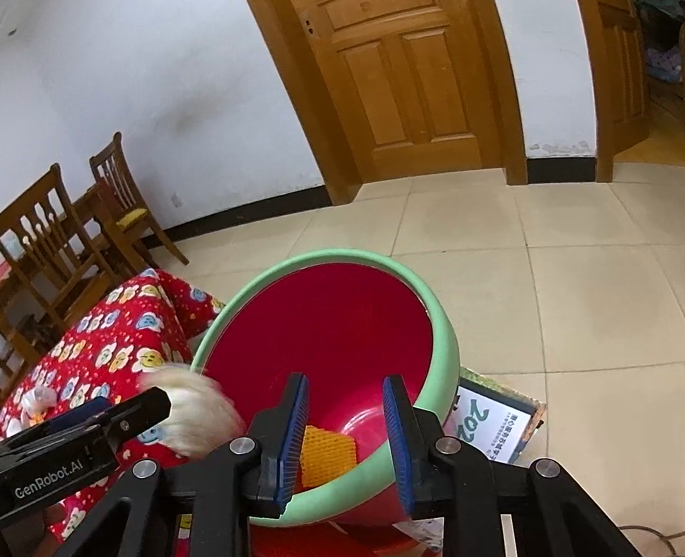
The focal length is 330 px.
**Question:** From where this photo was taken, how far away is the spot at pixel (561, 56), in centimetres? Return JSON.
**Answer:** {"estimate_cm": 85.6}

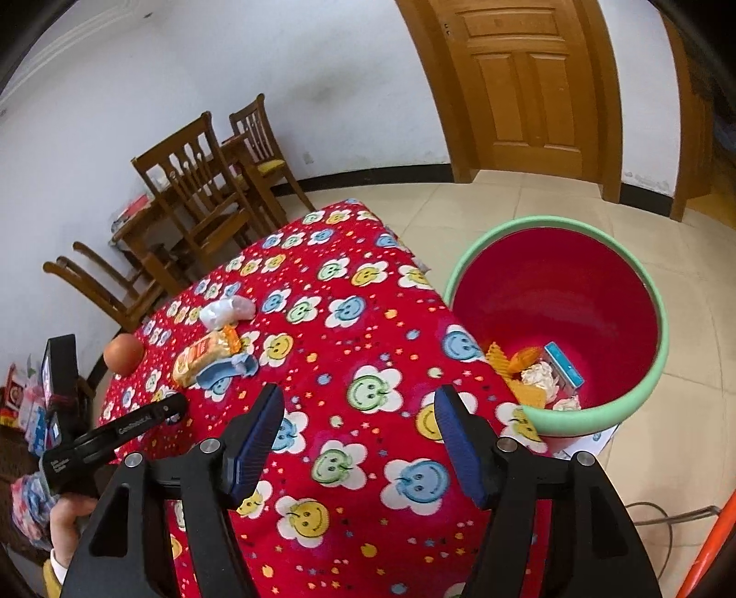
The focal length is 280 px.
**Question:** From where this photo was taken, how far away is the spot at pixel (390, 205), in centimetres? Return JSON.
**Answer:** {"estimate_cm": 155.0}

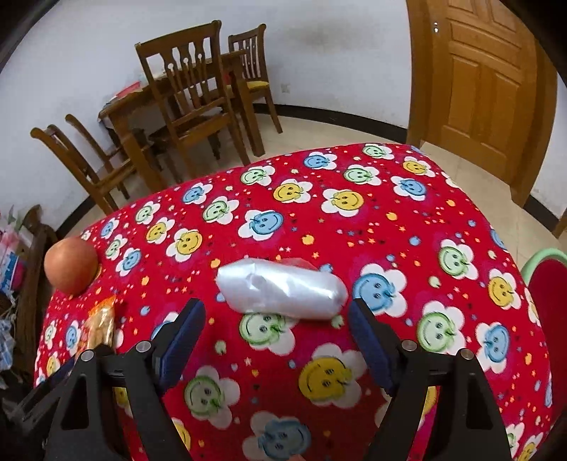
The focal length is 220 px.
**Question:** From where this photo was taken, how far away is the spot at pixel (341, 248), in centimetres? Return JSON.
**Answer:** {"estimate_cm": 15.2}

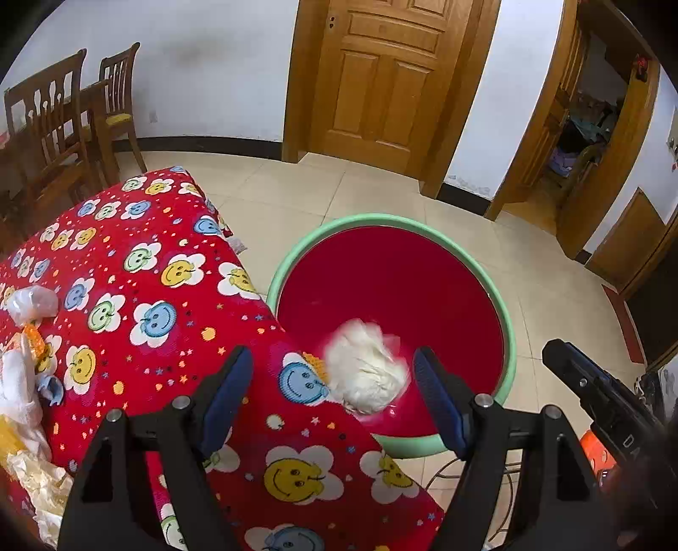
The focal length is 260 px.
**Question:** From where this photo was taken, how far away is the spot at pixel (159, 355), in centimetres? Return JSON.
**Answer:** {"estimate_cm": 12.8}

